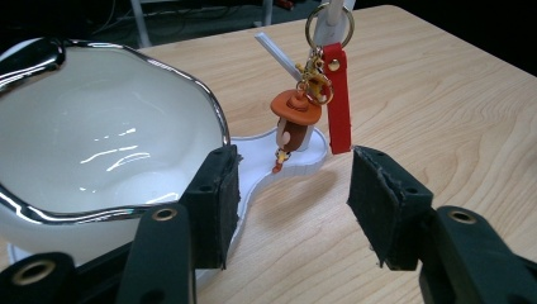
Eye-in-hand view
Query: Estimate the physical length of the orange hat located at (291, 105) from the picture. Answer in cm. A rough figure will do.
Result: Looks like 4 cm.
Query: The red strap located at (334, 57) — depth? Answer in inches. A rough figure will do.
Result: Close to 7 in.
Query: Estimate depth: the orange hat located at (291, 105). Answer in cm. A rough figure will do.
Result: Close to 19 cm.
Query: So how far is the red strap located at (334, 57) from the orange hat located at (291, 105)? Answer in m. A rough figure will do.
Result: My estimate is 0.04 m.
